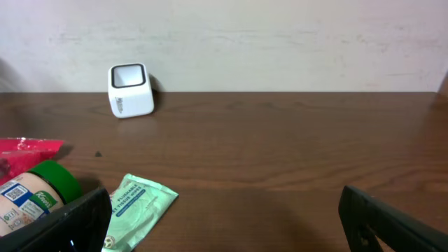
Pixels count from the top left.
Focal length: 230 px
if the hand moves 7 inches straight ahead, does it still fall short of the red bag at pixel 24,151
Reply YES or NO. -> YES.
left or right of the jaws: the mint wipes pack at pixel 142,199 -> Left.
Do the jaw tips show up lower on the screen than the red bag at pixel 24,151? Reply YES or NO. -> YES.
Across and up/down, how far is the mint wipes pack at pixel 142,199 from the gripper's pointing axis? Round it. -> Left: 10 centimeters, down: 13 centimeters.
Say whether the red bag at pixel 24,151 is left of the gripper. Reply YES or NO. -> YES.
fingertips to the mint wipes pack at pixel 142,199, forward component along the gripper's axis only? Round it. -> 14 centimeters.
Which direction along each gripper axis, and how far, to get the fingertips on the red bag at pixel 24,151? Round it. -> Left: 30 centimeters, down: 11 centimeters, forward: 22 centimeters.
